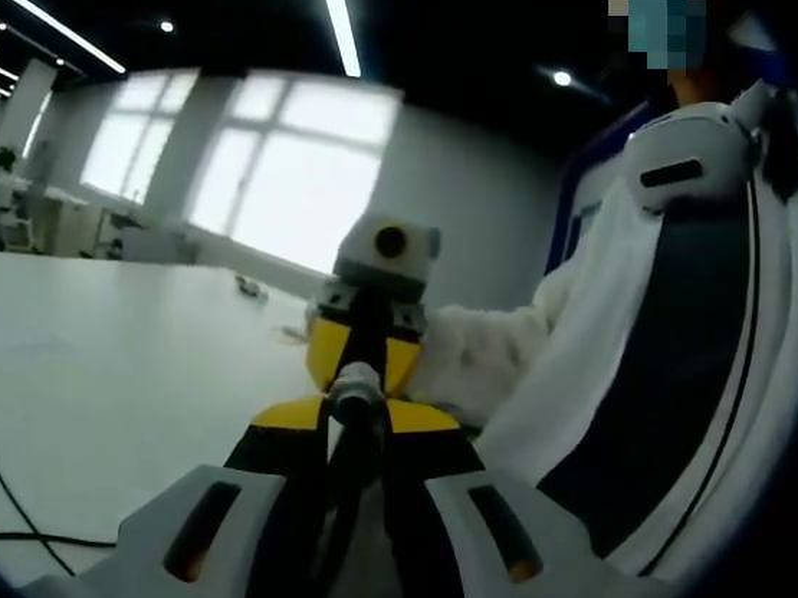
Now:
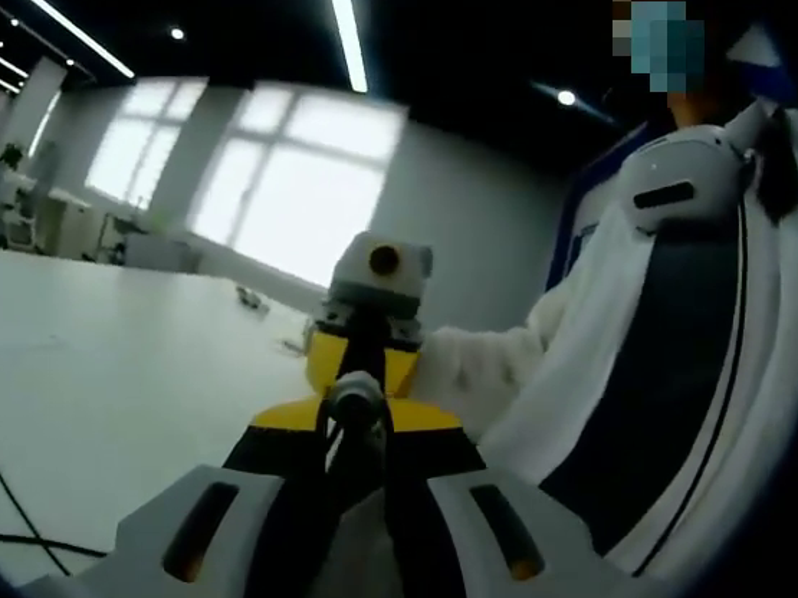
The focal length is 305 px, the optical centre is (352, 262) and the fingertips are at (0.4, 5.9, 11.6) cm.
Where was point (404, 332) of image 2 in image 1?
[407, 319]
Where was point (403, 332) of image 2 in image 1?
[406, 319]
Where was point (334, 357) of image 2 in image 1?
[336, 345]
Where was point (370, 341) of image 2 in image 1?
[373, 327]
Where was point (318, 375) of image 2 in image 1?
[319, 364]
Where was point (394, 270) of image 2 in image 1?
[401, 253]
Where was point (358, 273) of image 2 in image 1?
[363, 255]
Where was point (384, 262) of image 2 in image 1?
[390, 243]
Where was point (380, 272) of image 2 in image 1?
[386, 254]
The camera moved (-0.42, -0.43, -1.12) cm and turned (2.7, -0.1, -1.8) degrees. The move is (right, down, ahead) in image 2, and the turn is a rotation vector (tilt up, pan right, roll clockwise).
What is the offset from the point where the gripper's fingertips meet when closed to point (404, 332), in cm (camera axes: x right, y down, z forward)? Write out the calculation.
Same point in image 1: (407, 319)
Lens distortion: small
With the camera's turn undone = (407, 319) rotated by (-2.7, 0.1, 1.8) degrees = (406, 336)
Disparity in y = 336 − 332 = 4 px, too small to triangulate
Depth by eye ≈ 21.7 cm
Right of the camera ≈ 3.8 cm
Down from the camera ≈ 5.2 cm
From the fingertips = (right, down, depth) − fingertips = (3.8, 5.2, 21.7) − (0.4, 5.9, 11.6) = (3.4, -0.7, 10.1) cm
Between the fingers? no
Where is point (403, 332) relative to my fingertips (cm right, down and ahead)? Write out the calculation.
Same point in image 1: (406, 319)
Lens distortion: small
With the camera's turn undone = (406, 319) rotated by (-2.7, 0.1, 1.8) degrees = (405, 336)
Disparity in y = 336 − 332 = 4 px, too small to triangulate
Depth by eye ≈ 21.7 cm
Right of the camera ≈ 3.7 cm
Down from the camera ≈ 5.2 cm
From the fingertips = (right, down, depth) − fingertips = (3.7, 5.2, 21.7) − (0.4, 5.9, 11.6) = (3.3, -0.7, 10.1) cm
Between the fingers? no
